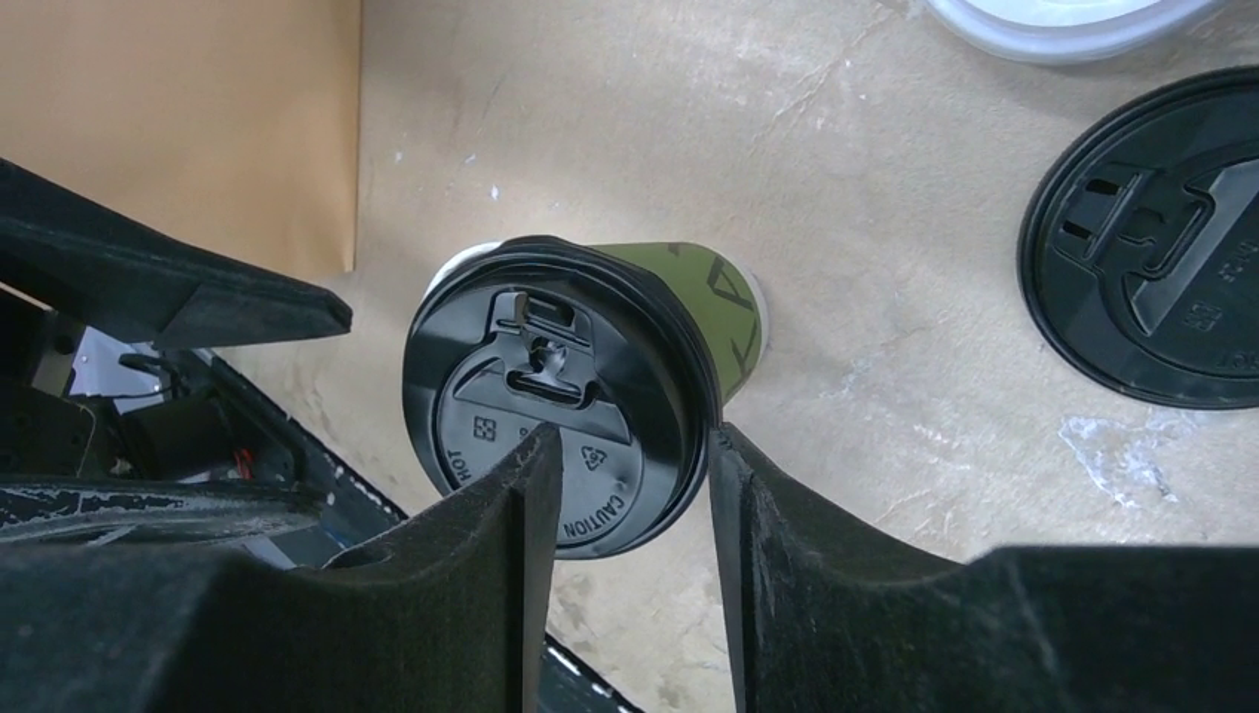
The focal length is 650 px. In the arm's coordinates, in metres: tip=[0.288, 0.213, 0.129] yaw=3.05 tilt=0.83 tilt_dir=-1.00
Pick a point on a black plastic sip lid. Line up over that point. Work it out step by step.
Black plastic sip lid: pixel (1139, 248)
Where the gripper would land: (646, 426)
Offset right in the picture ≈ 0.093 m
Offset up in the picture ≈ 0.039 m
Picture right, in the arm's axes = (cos(yaw), sin(yaw)) = (cos(3.05), sin(3.05)) = (-0.996, 0.091)
Picture up, in the arm's axes = (-sin(yaw), cos(yaw)) = (-0.091, -0.996)
Move = offset right × picture right + offset up × picture up = 0.093 × (-0.996, 0.091) + 0.039 × (-0.091, -0.996) = (-0.096, -0.030) m
Target = tip + move = (0.288, 0.213) + (-0.096, -0.030) = (0.192, 0.183) m
Distance to move = √((-0.096)² + (-0.030)²) = 0.101 m
Lined up to begin with (within 0.02 m)? 0.101 ≥ 0.02, so no
